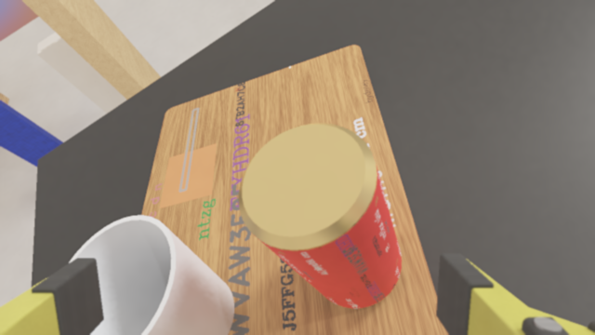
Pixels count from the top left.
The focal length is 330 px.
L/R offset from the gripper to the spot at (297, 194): right: 0.4 inches
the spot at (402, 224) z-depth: 9.6 inches
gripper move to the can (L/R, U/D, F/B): right: 0.8 inches, up: 0.6 inches, forward: 1.2 inches
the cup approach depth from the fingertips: 5.2 inches
